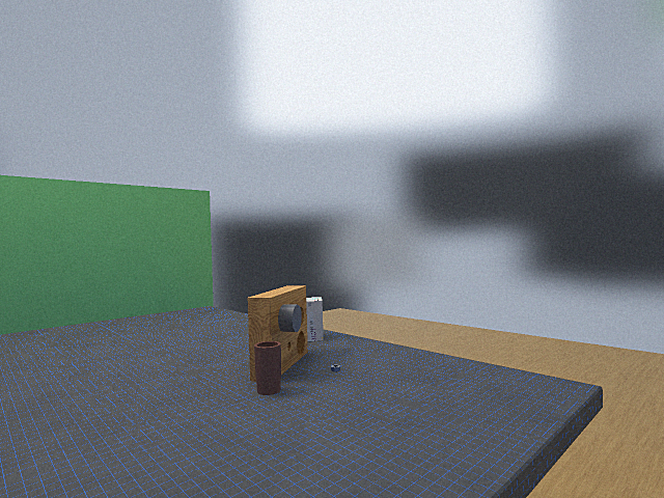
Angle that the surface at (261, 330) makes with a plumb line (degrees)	0 degrees
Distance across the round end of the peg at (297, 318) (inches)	1.6 inches
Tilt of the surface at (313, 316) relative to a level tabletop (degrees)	90 degrees
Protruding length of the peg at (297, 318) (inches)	0.9 inches
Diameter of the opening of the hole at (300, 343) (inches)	1.6 inches
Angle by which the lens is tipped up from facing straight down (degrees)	89 degrees
